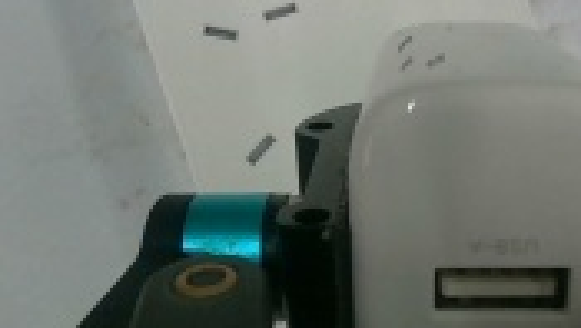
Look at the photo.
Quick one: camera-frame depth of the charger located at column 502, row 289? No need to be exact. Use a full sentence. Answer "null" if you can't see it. The estimated depth of the charger located at column 502, row 289 from the camera is 0.08 m.
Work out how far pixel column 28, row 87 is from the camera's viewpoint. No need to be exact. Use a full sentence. Relative to the camera, pixel column 28, row 87 sits at a depth of 0.20 m.
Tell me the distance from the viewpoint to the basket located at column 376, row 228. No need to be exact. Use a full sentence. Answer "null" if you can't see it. null
